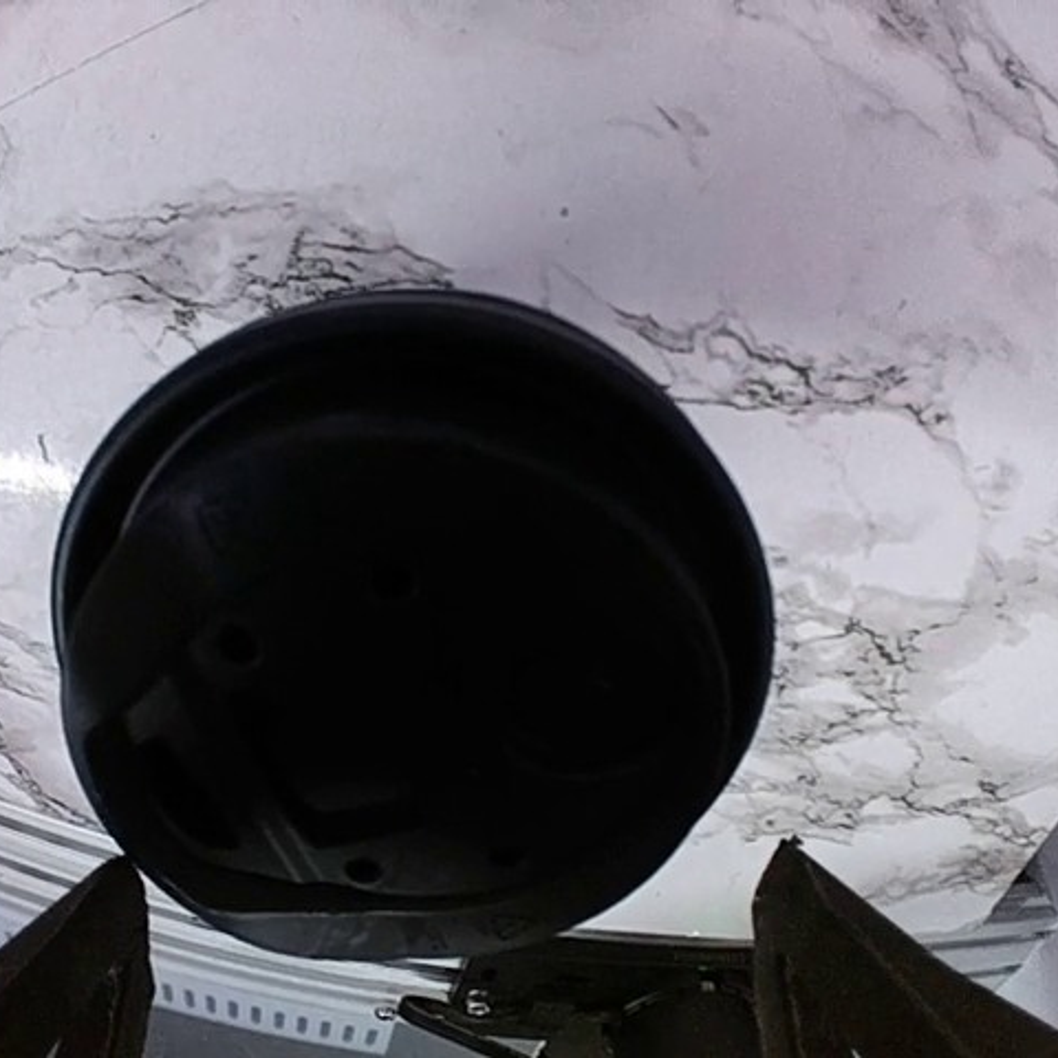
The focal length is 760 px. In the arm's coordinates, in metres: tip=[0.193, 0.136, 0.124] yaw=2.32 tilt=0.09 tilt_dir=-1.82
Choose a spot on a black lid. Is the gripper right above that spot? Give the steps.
Black lid: at (411, 596)
Spot straight below the gripper: (453, 908)
Error right in the image ≈ -0.003 m
Error up in the image ≈ 0.051 m
Image right, in the arm's axes = (cos(yaw), sin(yaw)) = (cos(2.32), sin(2.32)) = (-0.681, 0.732)
Image up, in the arm's axes = (-sin(yaw), cos(yaw)) = (-0.732, -0.681)
Move = error right × image right + error up × image up = -0.003 × (-0.681, 0.732) + 0.051 × (-0.732, -0.681) = (-0.035, -0.037) m
Target = tip + move = (0.193, 0.136) + (-0.035, -0.037) = (0.158, 0.099) m
Distance to move = √((-0.035)² + (-0.037)²) = 0.051 m
Lined up (within 0.02 m)? 0.051 ≥ 0.02, so no
